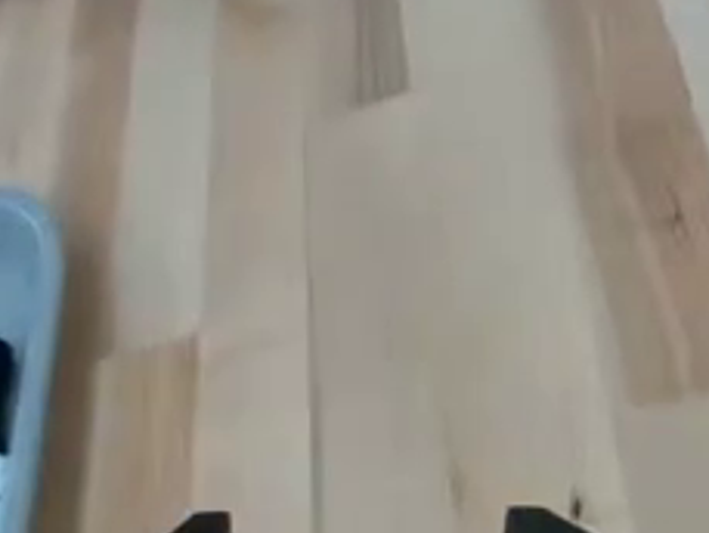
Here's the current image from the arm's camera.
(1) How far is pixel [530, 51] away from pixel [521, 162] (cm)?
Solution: 5.1 centimetres.
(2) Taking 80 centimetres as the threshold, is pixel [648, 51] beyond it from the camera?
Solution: No.
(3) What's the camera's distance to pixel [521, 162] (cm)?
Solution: 34.3 centimetres.
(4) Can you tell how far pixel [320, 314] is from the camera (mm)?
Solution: 342 millimetres.
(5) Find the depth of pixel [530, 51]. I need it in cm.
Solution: 37.1 centimetres.
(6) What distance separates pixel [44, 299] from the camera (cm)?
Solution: 37.1 centimetres.
